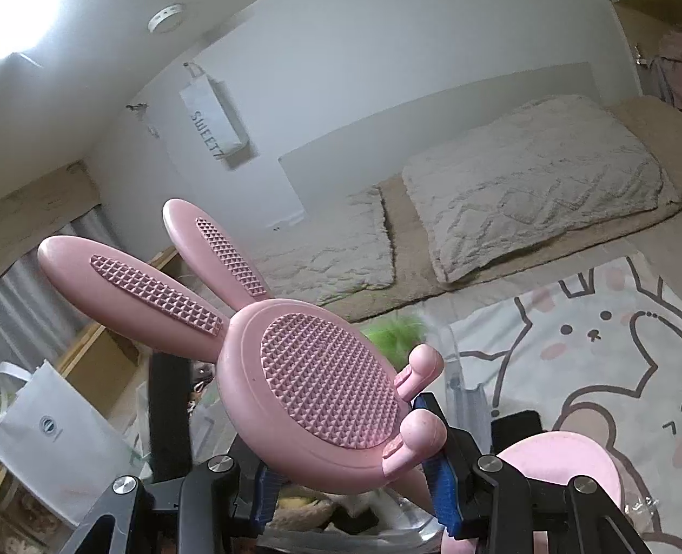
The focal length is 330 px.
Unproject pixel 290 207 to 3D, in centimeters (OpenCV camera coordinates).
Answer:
(-18.4, -25.5, 119.0)

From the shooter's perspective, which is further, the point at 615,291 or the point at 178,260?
the point at 178,260

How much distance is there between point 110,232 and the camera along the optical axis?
4.202ft

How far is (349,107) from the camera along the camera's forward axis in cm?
98.0

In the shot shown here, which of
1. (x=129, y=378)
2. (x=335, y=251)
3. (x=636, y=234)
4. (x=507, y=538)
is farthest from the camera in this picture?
(x=129, y=378)

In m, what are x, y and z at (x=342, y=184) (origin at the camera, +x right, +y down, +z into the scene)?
(0.004, -0.317, 1.106)

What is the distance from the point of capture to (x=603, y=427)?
30.7 centimetres

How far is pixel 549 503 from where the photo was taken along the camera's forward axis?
57 mm

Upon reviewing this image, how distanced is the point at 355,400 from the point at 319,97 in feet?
3.537

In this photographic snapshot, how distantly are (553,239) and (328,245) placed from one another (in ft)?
1.882

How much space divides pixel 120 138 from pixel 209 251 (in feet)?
4.653

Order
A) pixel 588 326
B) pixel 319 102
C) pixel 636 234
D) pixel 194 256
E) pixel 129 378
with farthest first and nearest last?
pixel 129 378 > pixel 319 102 > pixel 636 234 > pixel 588 326 > pixel 194 256

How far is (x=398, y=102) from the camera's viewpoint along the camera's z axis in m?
0.954

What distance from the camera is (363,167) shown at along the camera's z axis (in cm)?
106.6

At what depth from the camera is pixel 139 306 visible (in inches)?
3.25

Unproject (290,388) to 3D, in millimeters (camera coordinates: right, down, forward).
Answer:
(-14, 29, 83)

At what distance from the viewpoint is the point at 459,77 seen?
87.6 cm

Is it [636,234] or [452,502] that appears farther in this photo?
[636,234]

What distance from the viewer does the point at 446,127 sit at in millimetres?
956

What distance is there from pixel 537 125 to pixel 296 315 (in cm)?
92.5

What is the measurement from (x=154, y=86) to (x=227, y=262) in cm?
129.6

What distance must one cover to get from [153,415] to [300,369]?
120mm

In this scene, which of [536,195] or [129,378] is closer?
[536,195]
